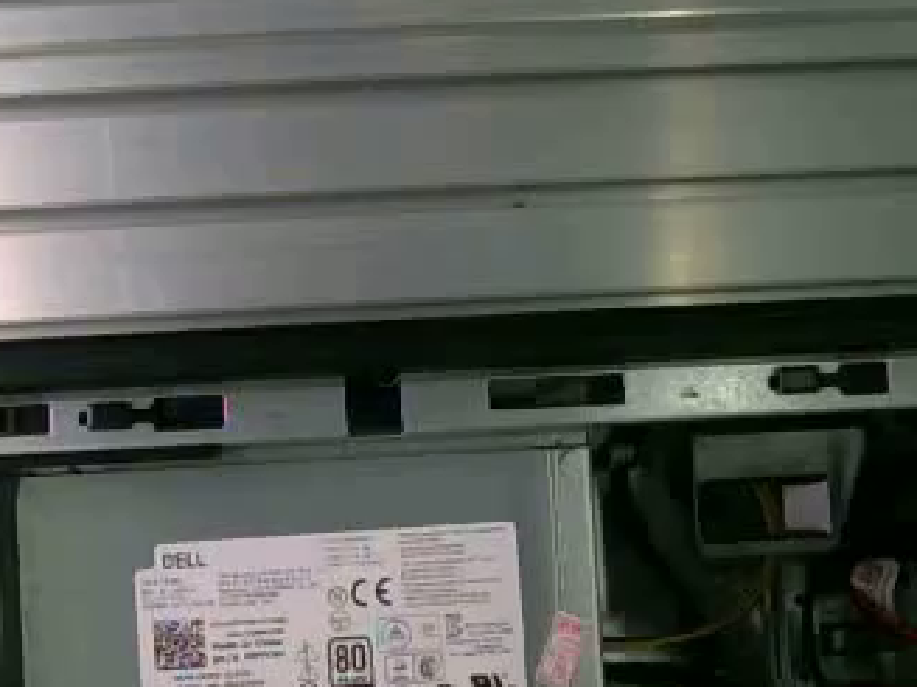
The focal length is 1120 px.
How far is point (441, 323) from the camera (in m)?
0.22
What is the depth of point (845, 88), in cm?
39.0
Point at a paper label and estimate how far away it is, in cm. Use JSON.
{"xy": [382, 632], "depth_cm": 22.4}
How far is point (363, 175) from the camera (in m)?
0.39
